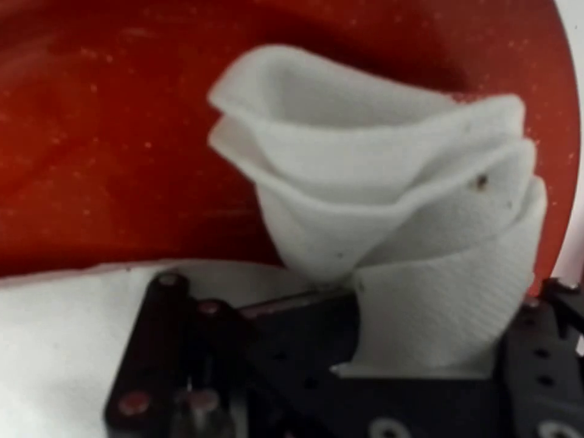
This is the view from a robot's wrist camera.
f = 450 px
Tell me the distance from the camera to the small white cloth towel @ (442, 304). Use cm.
12 cm

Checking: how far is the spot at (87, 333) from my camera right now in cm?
13 cm

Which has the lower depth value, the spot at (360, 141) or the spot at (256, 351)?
the spot at (256, 351)

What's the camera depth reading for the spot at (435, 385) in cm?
9 cm

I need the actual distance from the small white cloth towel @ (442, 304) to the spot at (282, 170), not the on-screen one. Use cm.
5 cm

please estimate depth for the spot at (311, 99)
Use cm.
12 cm

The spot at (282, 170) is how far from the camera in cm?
12 cm

